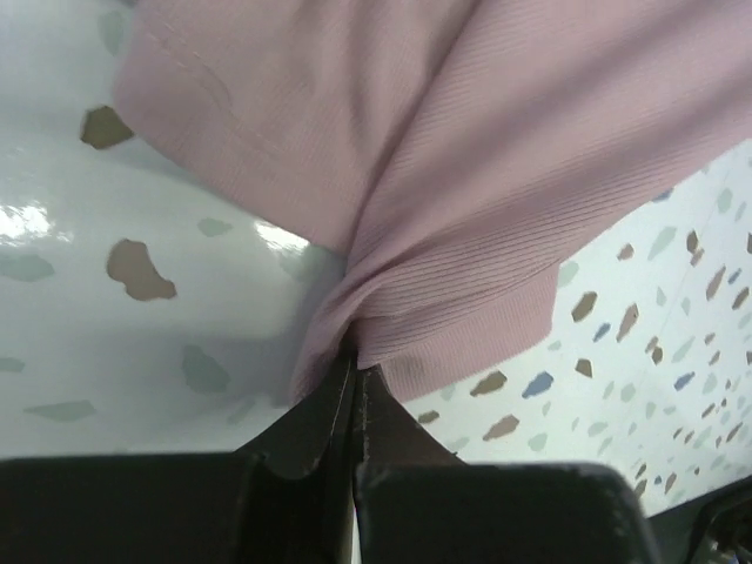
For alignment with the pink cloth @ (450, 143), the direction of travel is right.
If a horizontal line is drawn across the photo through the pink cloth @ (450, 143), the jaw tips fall below it.
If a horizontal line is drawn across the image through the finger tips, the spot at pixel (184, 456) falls below it.
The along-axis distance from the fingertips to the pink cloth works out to 0.048 m.
